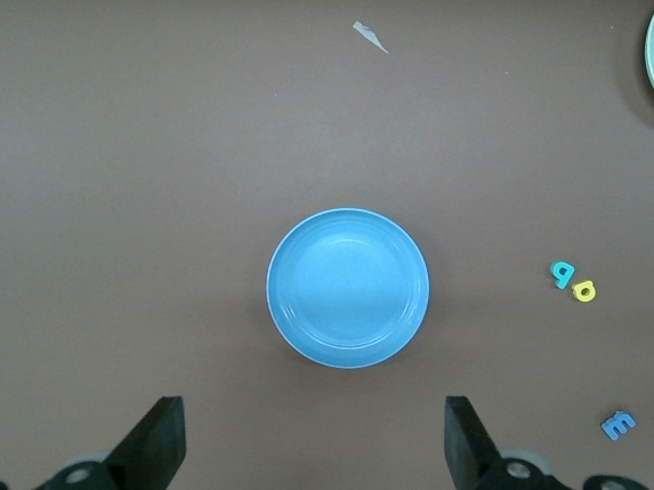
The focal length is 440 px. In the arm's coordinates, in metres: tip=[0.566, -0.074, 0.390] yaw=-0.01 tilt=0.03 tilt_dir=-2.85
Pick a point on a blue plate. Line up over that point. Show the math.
Blue plate: at (348, 276)
Going straight down, the gripper lands at: (345, 258)
Error right in the image ≈ 0.004 m
Error up in the image ≈ -0.024 m
Image right, in the arm's axes = (cos(yaw), sin(yaw)) = (cos(-0.01), sin(-0.01)) = (1.000, -0.010)
Image up, in the arm's axes = (-sin(yaw), cos(yaw)) = (0.010, 1.000)
Move = error right * image right + error up * image up = 0.004 * (1.000, -0.010) + (-0.024) * (0.010, 1.000) = (0.004, -0.024) m
Target = tip + move = (0.566, -0.074) + (0.004, -0.024) = (0.570, -0.098) m
Length of the move = sqrt(0.004^2 + (-0.024)^2) = 0.024 m
Already lined up (within 0.02 m)? 0.024 >= 0.02, so no
